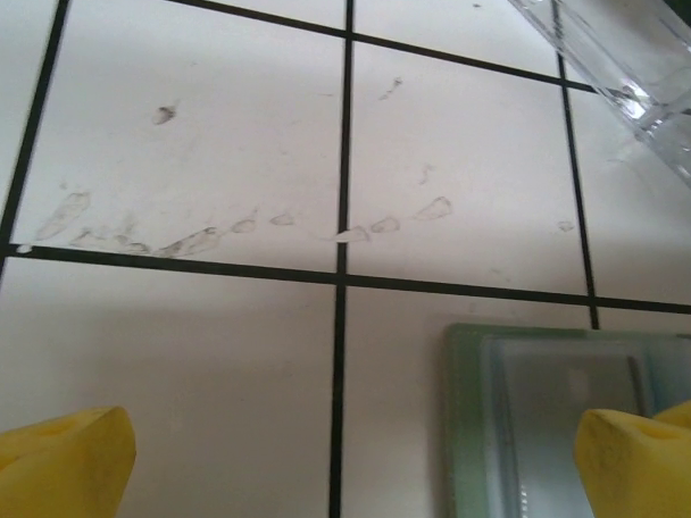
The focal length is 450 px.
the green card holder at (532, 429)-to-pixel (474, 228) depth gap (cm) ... 2.5
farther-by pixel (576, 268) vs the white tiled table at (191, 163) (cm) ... 2.6
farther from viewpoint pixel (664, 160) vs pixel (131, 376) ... pixel (664, 160)
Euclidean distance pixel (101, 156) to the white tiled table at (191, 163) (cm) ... 2.7
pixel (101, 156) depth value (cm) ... 14.2
